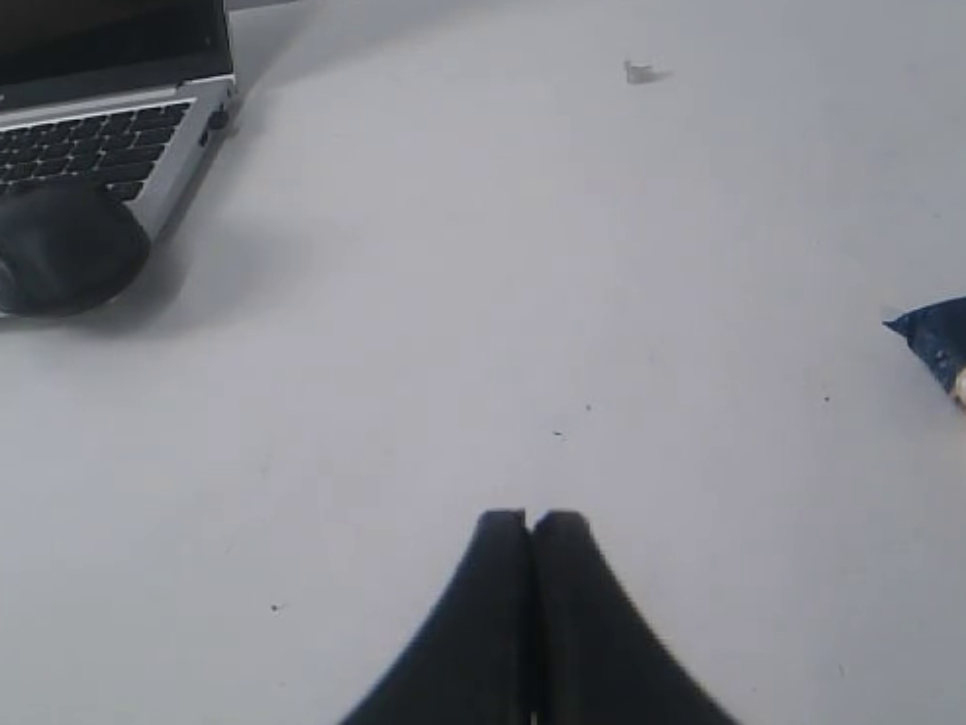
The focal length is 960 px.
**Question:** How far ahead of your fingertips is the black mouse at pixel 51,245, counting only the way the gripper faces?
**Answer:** The forward offset of the black mouse at pixel 51,245 from the gripper's fingertips along the tool axis is 0.286 m.

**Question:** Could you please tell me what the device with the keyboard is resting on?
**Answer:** The laptop is resting on a white tabletop.

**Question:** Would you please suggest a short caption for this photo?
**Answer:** Gripper over a mostly bare white table

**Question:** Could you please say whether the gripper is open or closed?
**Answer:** Closed, or very nearly so

